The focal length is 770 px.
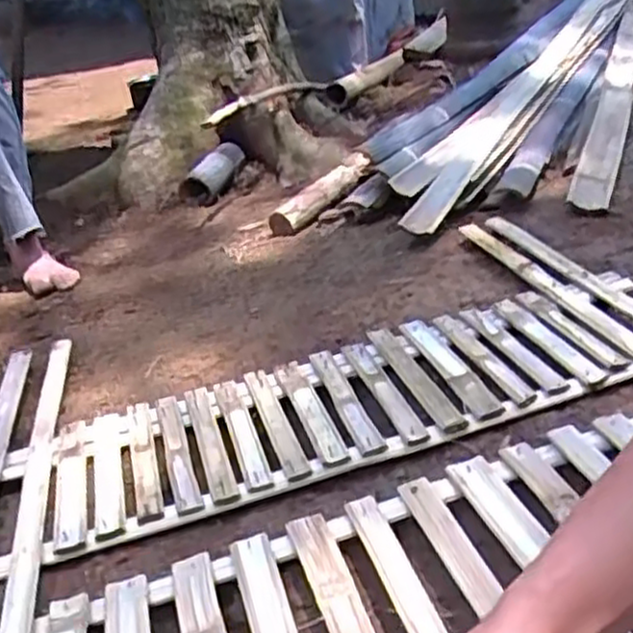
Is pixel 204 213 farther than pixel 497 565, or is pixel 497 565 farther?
pixel 204 213

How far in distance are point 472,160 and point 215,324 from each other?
57.9 cm

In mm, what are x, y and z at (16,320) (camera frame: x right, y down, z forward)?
(-512, 7, 1305)

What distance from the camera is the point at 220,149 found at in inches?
77.06

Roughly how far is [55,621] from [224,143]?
5.006 ft

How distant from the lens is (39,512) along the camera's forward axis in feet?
2.50

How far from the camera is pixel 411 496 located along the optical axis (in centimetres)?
68.7

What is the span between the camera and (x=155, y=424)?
87.5cm

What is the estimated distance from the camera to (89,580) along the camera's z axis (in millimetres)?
697

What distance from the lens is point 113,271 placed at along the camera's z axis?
1.50 metres

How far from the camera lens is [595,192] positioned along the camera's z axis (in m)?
1.24

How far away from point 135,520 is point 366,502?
21.8 cm

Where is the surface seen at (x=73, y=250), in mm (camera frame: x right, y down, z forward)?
(-532, -145, 1669)

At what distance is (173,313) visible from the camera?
1.20 metres

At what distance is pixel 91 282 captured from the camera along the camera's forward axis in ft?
4.67

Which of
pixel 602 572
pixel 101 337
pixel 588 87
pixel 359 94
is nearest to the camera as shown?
pixel 602 572

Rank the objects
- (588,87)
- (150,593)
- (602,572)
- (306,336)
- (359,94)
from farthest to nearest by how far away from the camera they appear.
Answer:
(359,94) > (588,87) > (306,336) > (150,593) > (602,572)

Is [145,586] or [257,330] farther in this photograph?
[257,330]

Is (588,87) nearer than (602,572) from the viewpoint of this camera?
No

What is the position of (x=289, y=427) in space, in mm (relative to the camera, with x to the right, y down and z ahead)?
(-30, 121, 847)

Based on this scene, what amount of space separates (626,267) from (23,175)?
102.9 centimetres

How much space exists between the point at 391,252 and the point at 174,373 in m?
0.42

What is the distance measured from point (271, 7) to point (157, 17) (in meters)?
0.32
